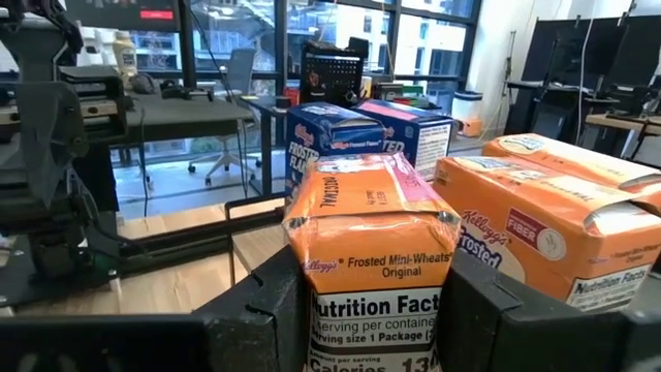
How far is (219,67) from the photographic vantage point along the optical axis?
10.332ft

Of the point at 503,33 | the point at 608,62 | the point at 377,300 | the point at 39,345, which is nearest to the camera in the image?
the point at 39,345

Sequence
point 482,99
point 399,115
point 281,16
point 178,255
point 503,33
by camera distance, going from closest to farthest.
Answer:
point 399,115 → point 178,255 → point 281,16 → point 503,33 → point 482,99

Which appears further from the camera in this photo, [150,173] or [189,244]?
[150,173]

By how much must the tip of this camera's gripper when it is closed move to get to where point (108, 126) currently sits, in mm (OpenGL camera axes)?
(-189, 65, -149)

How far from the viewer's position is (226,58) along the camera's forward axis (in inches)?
131.77

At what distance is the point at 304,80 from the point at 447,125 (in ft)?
6.502

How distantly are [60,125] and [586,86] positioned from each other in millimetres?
3593

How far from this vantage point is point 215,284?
467 millimetres

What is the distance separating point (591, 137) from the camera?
2.499 meters

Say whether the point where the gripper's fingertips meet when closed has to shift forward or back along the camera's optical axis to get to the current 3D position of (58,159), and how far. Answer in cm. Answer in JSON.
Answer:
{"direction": "forward", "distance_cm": 11.2}

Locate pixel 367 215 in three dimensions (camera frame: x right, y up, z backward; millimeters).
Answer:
(7, -7, -79)

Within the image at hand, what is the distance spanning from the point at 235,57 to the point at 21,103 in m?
3.193

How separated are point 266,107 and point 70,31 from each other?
1923mm

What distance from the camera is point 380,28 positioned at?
394.8cm

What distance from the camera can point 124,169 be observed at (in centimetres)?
302.3

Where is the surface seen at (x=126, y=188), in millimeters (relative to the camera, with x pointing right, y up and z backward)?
(-1697, -21, -2671)

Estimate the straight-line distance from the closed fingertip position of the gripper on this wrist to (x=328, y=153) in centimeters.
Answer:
9.9

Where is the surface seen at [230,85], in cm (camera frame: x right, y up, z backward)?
(-97.8, 92.6, -306.5)

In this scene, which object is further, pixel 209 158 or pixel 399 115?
pixel 209 158

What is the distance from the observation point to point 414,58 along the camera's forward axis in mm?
4384

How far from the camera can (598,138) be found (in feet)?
8.065

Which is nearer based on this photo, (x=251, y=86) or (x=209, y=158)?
(x=251, y=86)

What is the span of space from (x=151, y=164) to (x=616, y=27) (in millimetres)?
4209

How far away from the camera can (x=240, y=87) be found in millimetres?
3037

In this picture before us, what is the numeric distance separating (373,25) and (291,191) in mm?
4114

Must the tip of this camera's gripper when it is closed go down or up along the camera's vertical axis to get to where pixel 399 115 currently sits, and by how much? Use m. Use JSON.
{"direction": "up", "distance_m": 0.071}
